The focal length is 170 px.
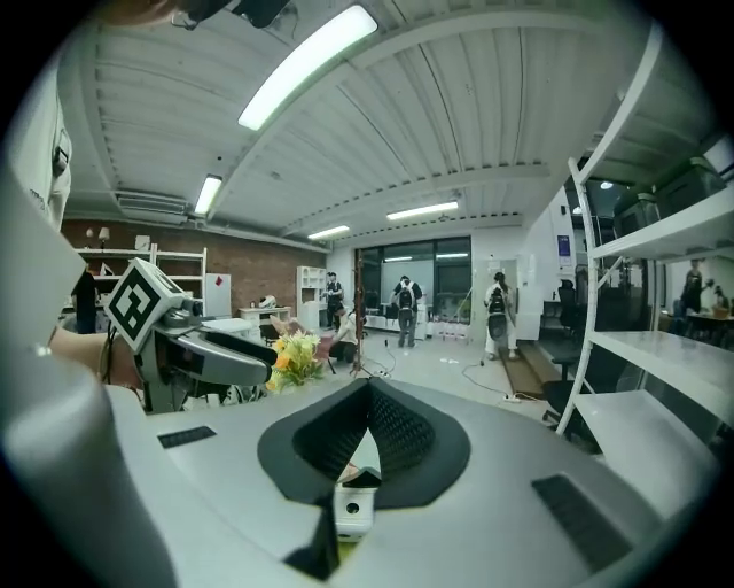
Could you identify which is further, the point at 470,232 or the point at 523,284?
the point at 470,232

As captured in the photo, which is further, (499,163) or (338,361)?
(338,361)

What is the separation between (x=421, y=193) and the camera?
234.6 centimetres

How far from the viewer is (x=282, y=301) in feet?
15.083

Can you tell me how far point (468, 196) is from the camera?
2.630 metres

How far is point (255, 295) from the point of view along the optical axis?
12.980ft

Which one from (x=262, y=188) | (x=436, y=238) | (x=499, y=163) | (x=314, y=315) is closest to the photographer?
(x=499, y=163)

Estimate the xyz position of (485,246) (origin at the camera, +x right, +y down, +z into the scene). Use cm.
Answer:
(262.5, -106.9, 340.1)

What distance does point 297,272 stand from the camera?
492.4cm

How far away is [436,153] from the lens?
172.1 centimetres

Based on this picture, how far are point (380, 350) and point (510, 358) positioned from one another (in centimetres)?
232.1

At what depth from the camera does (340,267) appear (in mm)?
5206

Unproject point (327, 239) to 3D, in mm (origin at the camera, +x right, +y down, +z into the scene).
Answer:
(-1281, -1697, 5198)

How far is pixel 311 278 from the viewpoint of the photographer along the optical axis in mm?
5136

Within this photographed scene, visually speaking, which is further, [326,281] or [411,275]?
[326,281]

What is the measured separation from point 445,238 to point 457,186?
2.104m

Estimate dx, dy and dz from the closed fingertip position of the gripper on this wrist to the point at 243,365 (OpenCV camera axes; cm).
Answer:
(-11.5, 1.7, 3.5)

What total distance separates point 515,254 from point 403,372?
3.350 metres

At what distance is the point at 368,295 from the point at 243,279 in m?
3.375

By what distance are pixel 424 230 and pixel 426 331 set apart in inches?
97.26

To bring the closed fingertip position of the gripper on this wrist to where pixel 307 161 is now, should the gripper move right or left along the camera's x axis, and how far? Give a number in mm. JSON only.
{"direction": "left", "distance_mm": 790}

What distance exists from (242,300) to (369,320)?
338.1 cm

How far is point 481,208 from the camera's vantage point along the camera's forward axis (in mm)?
2977

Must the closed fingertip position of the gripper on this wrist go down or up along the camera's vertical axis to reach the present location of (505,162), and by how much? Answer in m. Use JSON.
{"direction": "up", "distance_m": 1.774}

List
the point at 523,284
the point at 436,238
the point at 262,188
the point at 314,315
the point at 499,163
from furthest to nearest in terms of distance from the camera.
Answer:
the point at 314,315 > the point at 436,238 > the point at 523,284 > the point at 262,188 > the point at 499,163

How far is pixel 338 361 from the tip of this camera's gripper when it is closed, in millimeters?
2932

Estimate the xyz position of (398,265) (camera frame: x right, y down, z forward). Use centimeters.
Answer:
(82.9, -77.9, 473.6)
